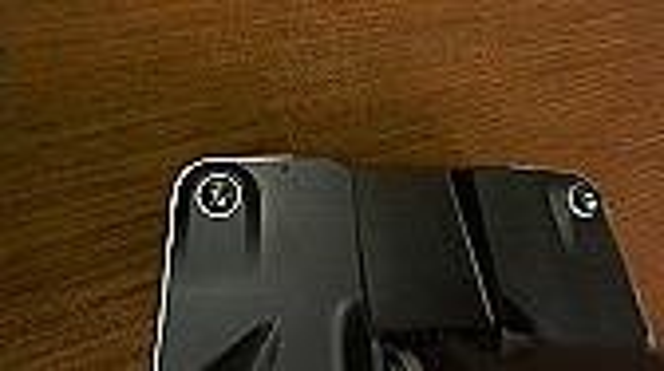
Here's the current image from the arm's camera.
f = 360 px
(1) Ranking pixel <203, 163> and pixel <460, 246> by distance from the camera, which comes out farther?
Solution: pixel <460, 246>
(2) Of the two, pixel <258, 191> and pixel <448, 84>, which one is farther back?
Solution: pixel <448, 84>
(3) distance camera pixel <211, 49>
(in inches) Leave out the unit.
Solution: 31.0
(4) How far is pixel <21, 222> from me, looking through this camera in inches? Leave out the unit.
Solution: 25.3
(5) What's the camera depth reading for pixel <602, 96> in inches? Leave out the unit.
Solution: 37.8
(6) how far apart pixel <211, 49> and pixel <448, 84>
(in inches) Leave out the unit.
Solution: 22.1
